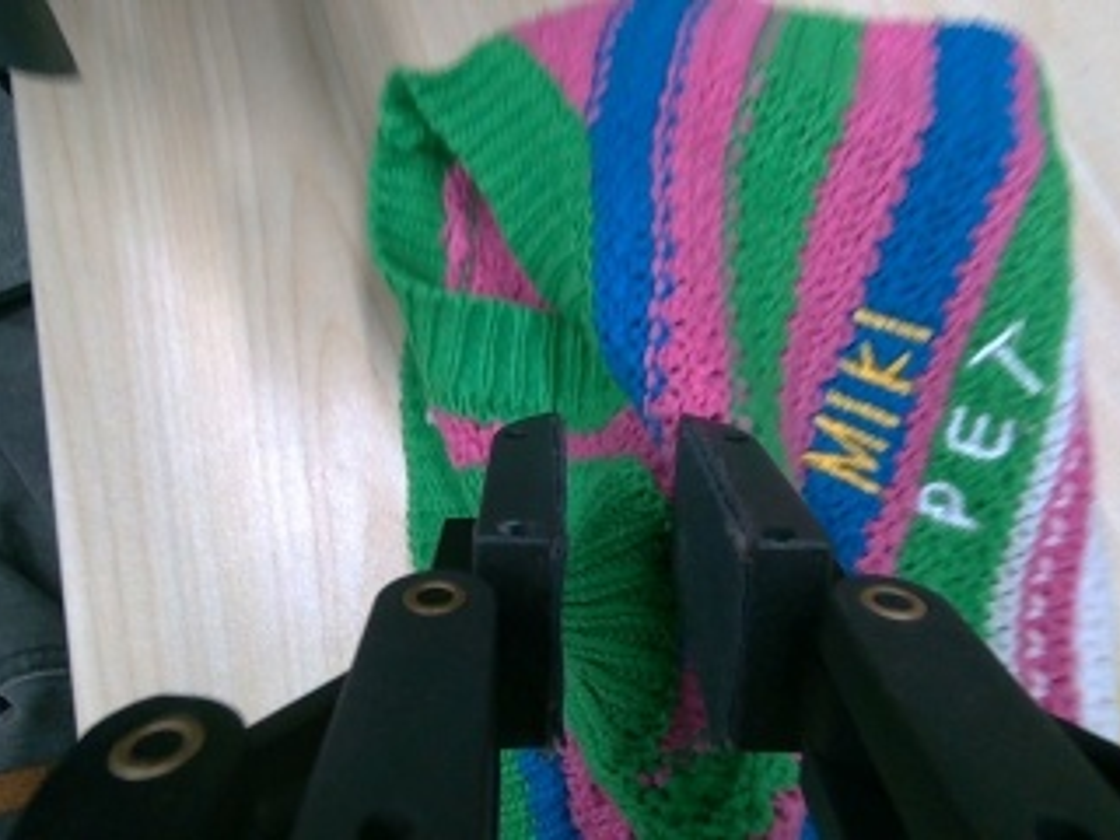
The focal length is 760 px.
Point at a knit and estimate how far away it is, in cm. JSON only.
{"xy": [719, 208], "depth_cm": 11.7}
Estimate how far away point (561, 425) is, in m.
0.113
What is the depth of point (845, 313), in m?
0.118
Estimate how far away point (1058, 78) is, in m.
0.169
